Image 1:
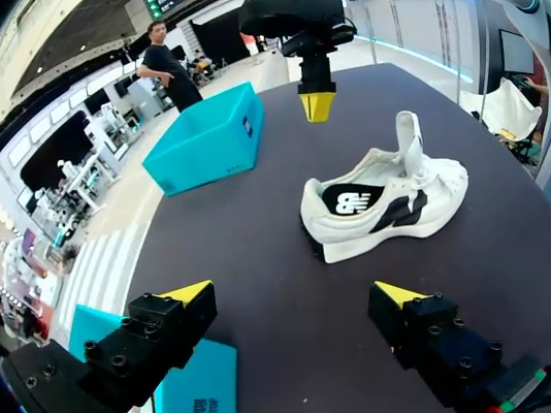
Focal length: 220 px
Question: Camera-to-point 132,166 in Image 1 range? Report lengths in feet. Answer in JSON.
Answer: {"estimate_ft": 12.3}

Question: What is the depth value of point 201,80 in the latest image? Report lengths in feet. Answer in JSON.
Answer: {"estimate_ft": 20.1}

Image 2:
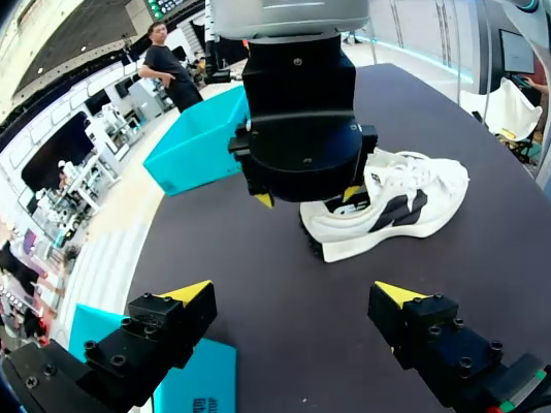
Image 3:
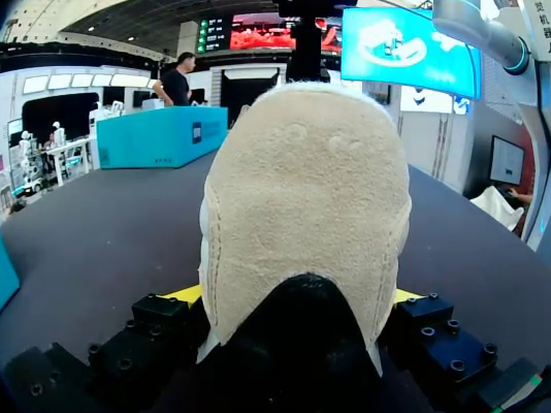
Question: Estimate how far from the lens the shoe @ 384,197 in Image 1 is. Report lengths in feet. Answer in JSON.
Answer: {"estimate_ft": 0.8}

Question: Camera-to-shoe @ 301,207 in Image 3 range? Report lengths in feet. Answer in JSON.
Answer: {"estimate_ft": 0.2}

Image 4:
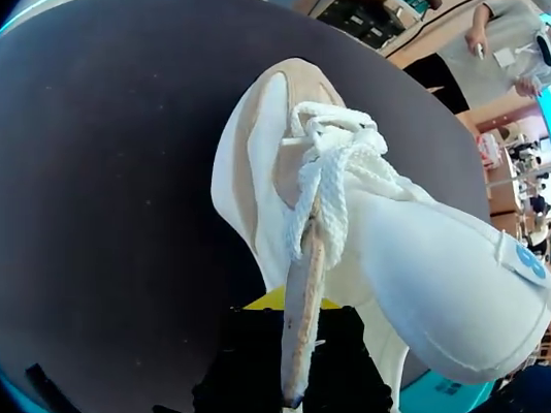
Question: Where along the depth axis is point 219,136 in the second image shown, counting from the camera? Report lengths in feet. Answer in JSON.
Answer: {"estimate_ft": 1.6}

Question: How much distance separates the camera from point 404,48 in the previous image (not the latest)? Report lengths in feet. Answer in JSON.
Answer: {"estimate_ft": 3.2}

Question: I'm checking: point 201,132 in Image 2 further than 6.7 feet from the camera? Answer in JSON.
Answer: {"estimate": false}

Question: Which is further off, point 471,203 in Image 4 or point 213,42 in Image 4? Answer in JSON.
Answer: {"estimate": "point 471,203 in Image 4"}

